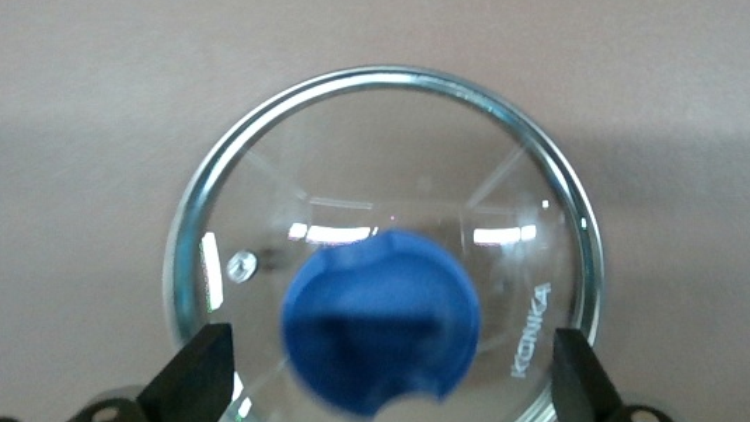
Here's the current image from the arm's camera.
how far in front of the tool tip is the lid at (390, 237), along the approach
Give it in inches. 0.9 inches
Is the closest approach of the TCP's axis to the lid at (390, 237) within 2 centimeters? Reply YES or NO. NO
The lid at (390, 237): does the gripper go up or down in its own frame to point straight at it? up
